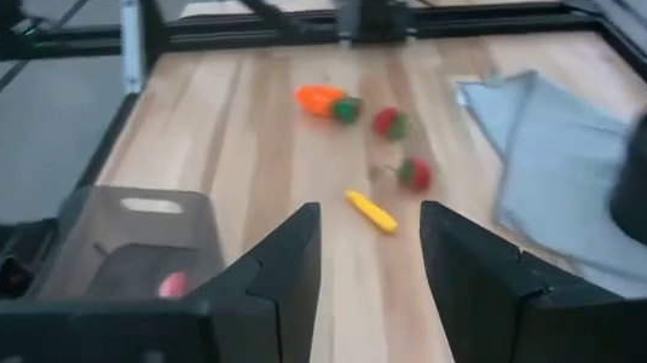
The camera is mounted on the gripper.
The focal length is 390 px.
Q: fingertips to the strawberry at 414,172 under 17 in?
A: yep
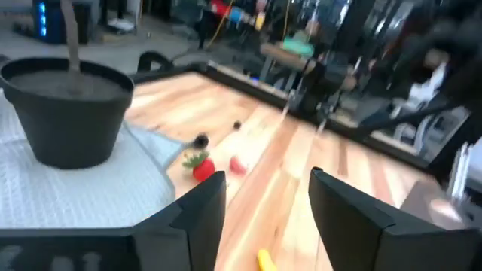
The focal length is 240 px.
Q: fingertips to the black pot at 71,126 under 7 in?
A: nope
